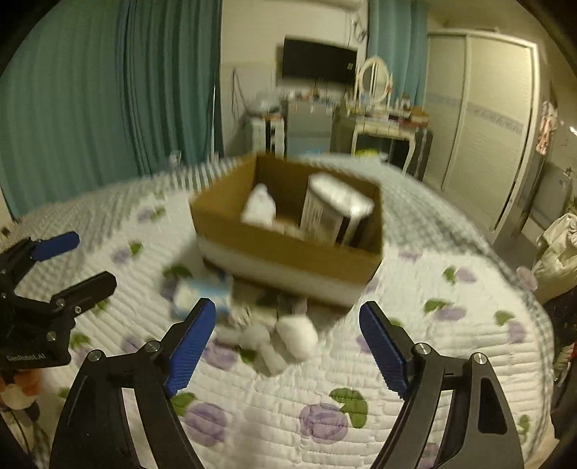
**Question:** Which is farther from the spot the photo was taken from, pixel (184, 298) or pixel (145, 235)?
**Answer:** pixel (145, 235)

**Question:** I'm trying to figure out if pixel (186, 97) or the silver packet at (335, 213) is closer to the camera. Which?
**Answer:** silver packet at (335, 213)

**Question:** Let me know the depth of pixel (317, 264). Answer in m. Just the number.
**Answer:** 0.225

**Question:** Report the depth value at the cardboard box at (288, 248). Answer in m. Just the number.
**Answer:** 0.223

